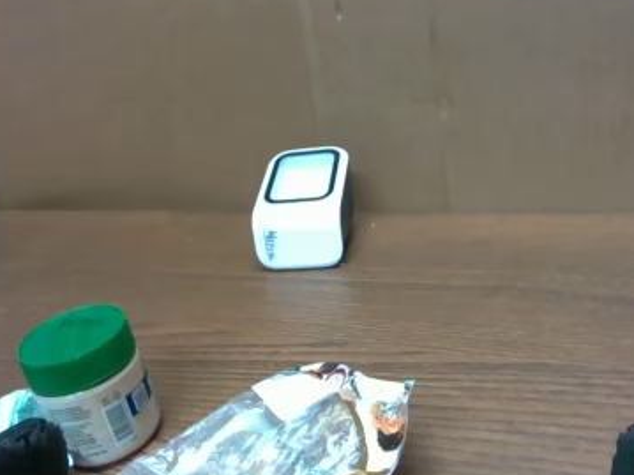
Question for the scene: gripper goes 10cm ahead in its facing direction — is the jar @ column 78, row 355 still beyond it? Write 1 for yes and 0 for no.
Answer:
1
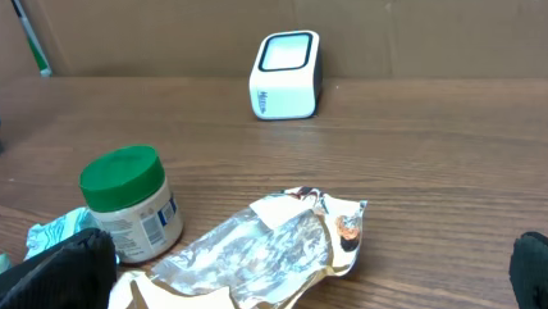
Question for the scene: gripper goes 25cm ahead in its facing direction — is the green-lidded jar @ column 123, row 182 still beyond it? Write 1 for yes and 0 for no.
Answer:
0
